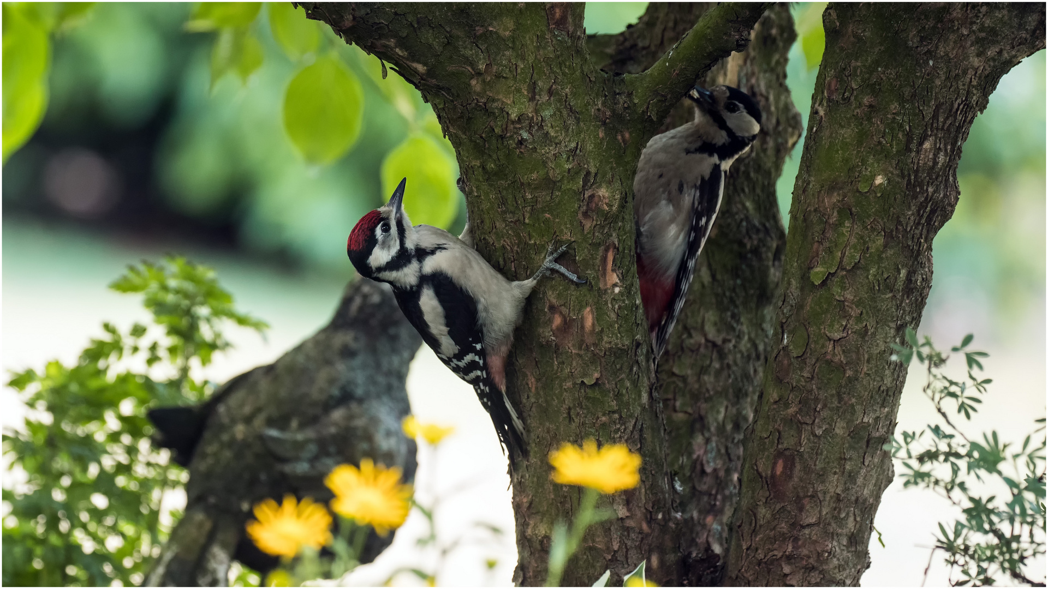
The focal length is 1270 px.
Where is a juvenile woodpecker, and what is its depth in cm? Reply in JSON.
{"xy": [451, 302], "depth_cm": 92.4}
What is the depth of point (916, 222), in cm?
80.1
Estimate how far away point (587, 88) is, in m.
0.790
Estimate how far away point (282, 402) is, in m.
1.084
